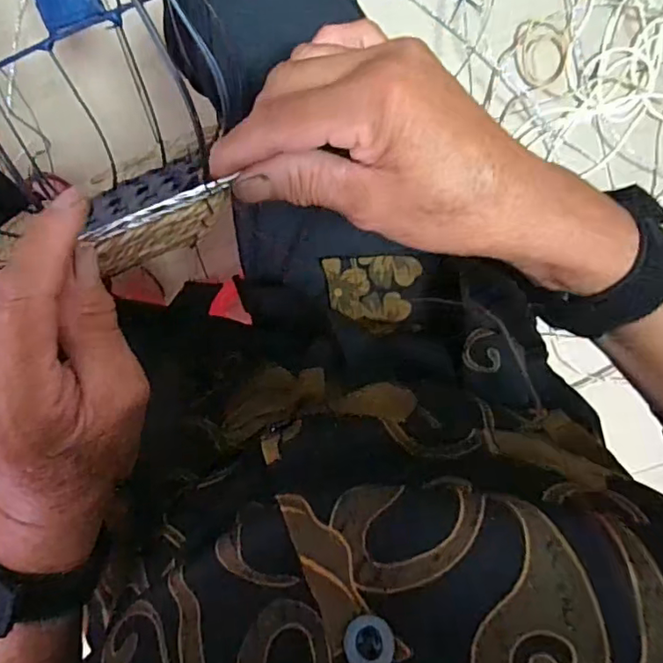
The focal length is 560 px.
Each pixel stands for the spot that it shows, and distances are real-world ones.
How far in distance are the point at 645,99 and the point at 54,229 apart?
2.857 ft

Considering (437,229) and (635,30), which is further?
(635,30)

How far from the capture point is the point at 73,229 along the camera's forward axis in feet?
0.621

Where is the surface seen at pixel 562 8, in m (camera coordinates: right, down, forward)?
(0.320, -0.453, 0.745)

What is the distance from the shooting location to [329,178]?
0.709 feet

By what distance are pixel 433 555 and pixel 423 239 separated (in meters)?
0.111

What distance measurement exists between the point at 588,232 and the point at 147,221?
0.559ft

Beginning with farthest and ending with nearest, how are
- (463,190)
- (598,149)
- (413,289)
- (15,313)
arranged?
(598,149), (413,289), (463,190), (15,313)

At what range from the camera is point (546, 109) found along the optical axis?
0.774 meters

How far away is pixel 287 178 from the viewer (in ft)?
0.722

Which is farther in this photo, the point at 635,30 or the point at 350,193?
the point at 635,30

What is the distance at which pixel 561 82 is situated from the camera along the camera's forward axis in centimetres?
77.0

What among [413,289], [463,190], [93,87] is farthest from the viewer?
[93,87]

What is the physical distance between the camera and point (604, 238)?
21.3 centimetres

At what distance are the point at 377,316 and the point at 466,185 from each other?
17.6 cm

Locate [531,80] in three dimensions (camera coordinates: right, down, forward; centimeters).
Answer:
(27.9, -35.6, 76.0)

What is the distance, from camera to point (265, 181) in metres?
0.222

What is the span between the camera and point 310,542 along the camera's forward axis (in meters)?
0.180

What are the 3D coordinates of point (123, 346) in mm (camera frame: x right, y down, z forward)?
(-81, 4, 216)

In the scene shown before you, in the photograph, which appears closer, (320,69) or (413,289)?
(320,69)

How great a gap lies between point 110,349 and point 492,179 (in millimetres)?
155

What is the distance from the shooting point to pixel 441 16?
0.736 meters

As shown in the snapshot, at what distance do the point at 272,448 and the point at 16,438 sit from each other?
10.0 centimetres
